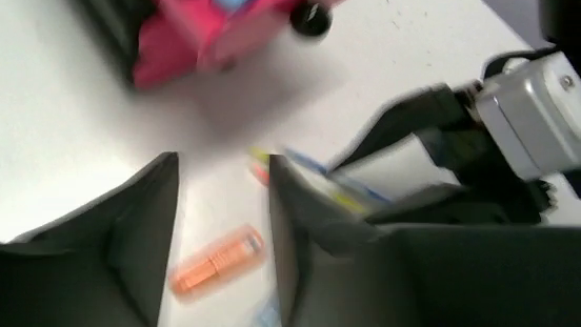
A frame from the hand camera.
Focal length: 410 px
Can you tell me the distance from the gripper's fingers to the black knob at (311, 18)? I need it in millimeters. 174 millimeters.
